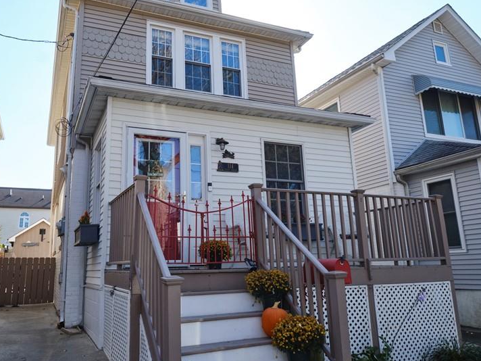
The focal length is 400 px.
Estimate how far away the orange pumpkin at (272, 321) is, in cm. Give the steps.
Endpoints: (285, 310), (265, 335)
True size ≈ 32.2 cm
Apparent size = √((285 - 265)² + (335 - 310)²) = 32 px
Distance = focal length · true size / apparent size = 400 · 32.2 / 32 = 402.5 cm
